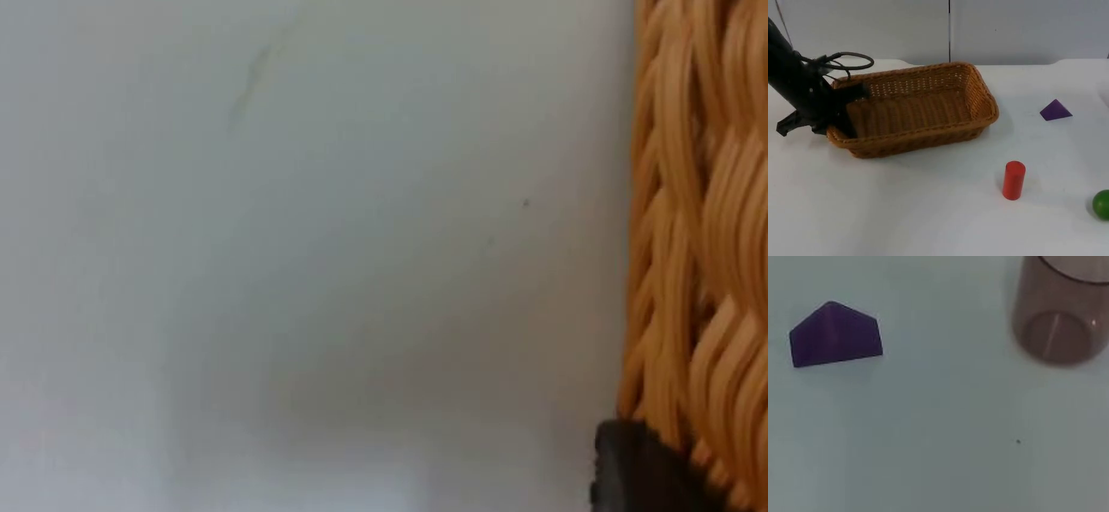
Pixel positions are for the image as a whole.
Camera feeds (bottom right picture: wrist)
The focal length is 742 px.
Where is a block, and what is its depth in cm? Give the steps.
Location: (834, 336)
Edges: (789, 339), (877, 325)
Span in the image = √((877 - 789)² + (339 - 325)²) = 89 px
True span ≈ 5.9 cm
Distance from the camera = focal length · true span / span in the image = 742 · 5.9 / 89 = 49.2 cm
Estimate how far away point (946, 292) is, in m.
0.510
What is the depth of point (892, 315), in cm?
50.2
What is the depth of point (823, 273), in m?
0.518
